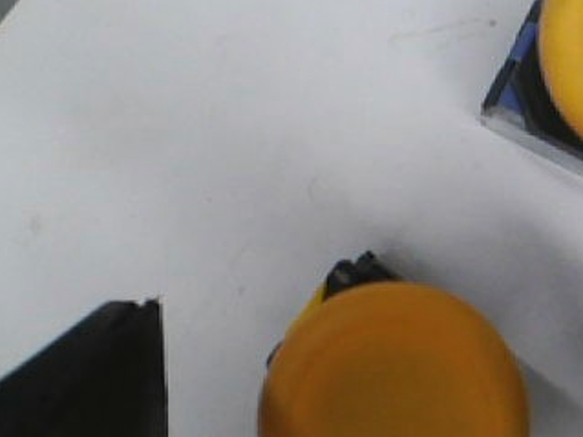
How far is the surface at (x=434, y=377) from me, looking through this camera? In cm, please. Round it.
13 centimeters.
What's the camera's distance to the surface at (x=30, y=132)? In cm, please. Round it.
21 centimeters.
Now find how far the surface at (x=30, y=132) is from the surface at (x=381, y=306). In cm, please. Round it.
12 centimeters.
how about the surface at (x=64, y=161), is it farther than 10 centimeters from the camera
Yes.
